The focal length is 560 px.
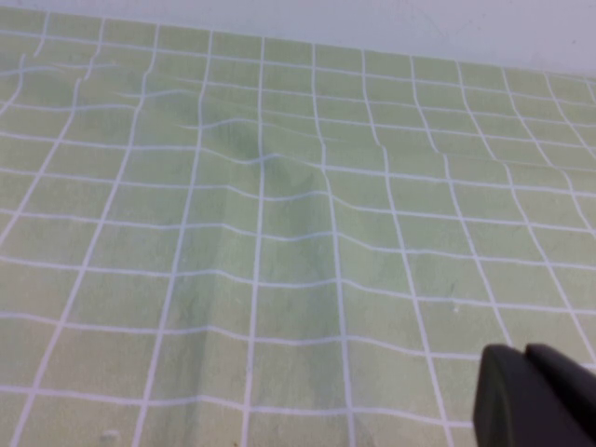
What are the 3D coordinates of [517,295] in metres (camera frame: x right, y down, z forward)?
(0.131, 0.036, 0.339)

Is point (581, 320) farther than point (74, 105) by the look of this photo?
No

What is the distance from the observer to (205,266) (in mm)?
317

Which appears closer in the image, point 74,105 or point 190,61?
point 74,105

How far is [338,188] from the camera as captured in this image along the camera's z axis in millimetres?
387

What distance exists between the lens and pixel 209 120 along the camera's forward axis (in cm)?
43.0

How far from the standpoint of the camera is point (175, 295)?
0.979ft

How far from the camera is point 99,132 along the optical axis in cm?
39.7

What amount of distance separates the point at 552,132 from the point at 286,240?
295mm

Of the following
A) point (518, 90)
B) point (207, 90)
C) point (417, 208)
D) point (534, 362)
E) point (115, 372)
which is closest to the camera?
point (534, 362)

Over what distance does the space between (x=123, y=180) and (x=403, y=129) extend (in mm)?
232

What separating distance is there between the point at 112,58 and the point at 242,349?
0.315 meters

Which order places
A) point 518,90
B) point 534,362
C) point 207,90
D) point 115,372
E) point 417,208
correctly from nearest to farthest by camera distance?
point 534,362
point 115,372
point 417,208
point 207,90
point 518,90

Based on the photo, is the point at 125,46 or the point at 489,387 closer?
the point at 489,387

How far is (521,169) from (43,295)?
350 mm

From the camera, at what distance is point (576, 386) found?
97 mm

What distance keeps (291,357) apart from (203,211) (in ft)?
0.383

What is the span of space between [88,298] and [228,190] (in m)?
0.119

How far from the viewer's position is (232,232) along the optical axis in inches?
13.42

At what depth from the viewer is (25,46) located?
0.471 m

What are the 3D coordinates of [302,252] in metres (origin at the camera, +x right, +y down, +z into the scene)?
(0.003, 0.010, 0.335)

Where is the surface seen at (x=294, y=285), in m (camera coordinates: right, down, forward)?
(-0.001, 0.028, 0.316)

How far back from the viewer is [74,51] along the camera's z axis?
478mm
